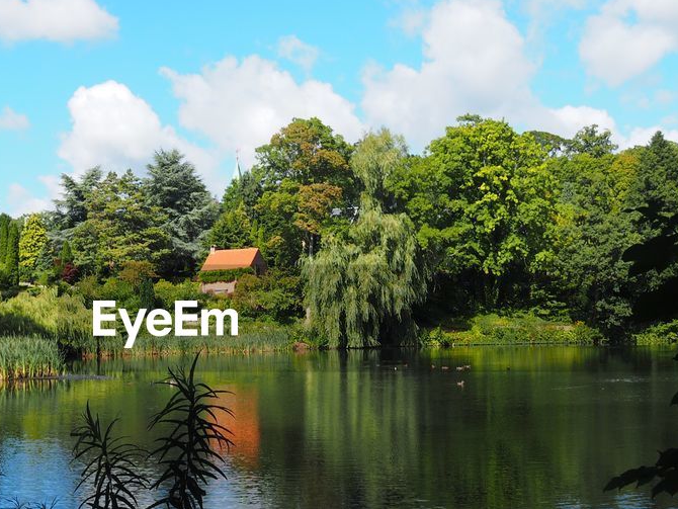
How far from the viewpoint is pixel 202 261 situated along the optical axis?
54.5m

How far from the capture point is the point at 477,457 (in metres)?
14.2

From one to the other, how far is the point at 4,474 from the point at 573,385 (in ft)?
49.7

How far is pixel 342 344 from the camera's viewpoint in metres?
39.7

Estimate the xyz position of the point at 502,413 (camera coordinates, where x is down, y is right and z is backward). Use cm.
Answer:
(283, 289, -1921)

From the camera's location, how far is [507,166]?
153ft

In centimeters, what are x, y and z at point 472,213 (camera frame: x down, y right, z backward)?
(-174, 562, -4639)

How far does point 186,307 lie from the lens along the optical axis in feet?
144

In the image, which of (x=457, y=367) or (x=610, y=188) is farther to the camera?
(x=610, y=188)

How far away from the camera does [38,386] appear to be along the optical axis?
83.0 feet

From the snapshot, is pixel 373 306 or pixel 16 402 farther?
pixel 373 306

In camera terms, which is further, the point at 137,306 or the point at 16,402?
the point at 137,306

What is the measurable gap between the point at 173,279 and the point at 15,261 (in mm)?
8691

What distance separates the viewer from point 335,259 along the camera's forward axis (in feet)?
126

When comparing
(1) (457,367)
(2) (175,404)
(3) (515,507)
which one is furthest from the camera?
(1) (457,367)

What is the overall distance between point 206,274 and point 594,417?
31.2 metres

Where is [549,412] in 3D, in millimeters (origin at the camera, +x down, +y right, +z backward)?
(2808, 3729, -19249)

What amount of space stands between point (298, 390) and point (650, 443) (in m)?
11.0

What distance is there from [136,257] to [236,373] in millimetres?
22170

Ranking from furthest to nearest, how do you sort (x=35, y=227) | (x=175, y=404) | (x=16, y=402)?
(x=35, y=227) > (x=16, y=402) > (x=175, y=404)

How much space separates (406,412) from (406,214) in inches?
985

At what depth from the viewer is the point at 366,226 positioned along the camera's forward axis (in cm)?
4035

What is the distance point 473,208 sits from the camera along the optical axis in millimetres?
46367
